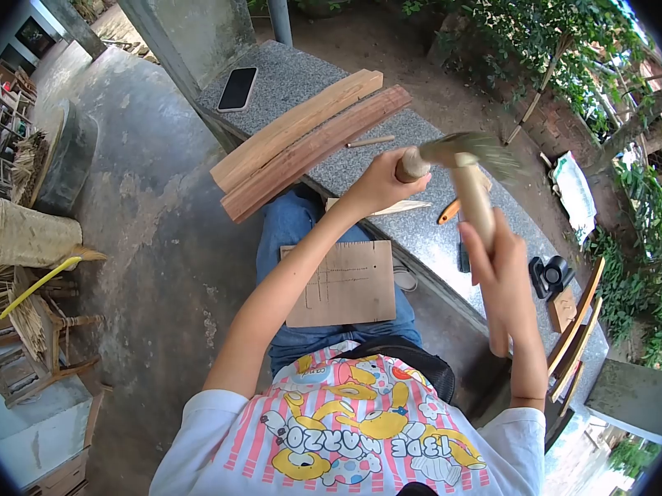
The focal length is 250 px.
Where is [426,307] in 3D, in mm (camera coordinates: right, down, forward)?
(430, 264, 1058)

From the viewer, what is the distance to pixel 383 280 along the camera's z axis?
1.586ft

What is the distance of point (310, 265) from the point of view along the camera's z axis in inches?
12.83

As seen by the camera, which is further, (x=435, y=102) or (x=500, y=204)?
(x=435, y=102)

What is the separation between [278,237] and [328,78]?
0.415m

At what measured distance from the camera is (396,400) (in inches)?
10.08

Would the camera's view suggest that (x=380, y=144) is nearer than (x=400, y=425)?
No

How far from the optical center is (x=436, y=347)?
3.540 ft

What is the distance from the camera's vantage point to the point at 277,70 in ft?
1.747

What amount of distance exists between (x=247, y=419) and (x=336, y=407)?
9.7cm

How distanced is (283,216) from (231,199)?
111 millimetres

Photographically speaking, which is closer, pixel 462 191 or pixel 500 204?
pixel 462 191

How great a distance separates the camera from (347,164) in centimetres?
50.4

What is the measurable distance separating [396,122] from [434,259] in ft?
1.046

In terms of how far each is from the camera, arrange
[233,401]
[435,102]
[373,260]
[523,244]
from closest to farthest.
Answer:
[523,244], [233,401], [373,260], [435,102]

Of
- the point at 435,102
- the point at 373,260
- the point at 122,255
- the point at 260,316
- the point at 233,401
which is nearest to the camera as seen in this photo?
the point at 233,401

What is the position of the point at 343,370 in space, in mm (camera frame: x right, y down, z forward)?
(17, 164, 313)

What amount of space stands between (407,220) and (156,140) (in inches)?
57.59

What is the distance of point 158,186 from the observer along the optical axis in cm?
109.4

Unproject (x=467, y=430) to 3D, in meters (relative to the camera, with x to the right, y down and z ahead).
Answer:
(0.181, 0.239, 0.231)

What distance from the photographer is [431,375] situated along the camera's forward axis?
1.174ft

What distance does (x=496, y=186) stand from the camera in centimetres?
51.1

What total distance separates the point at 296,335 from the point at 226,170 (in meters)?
0.359
